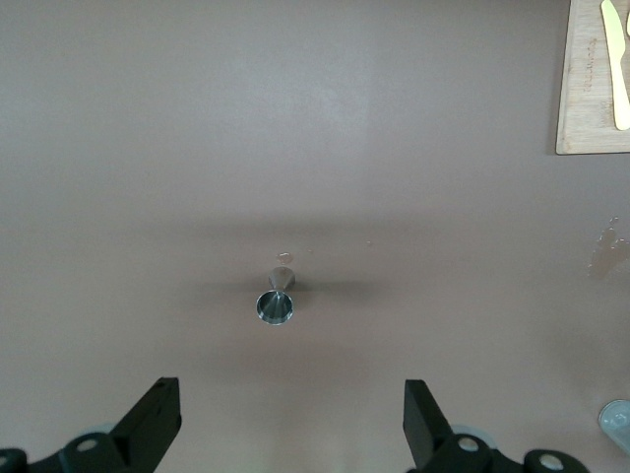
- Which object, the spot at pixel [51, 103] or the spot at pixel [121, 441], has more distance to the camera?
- the spot at pixel [51, 103]
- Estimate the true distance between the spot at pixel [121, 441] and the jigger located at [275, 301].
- about 0.389 metres
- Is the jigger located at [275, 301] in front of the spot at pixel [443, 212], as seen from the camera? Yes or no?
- yes
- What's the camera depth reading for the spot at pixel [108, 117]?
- about 0.538 metres
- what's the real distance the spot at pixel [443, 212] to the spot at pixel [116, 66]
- about 0.512 metres
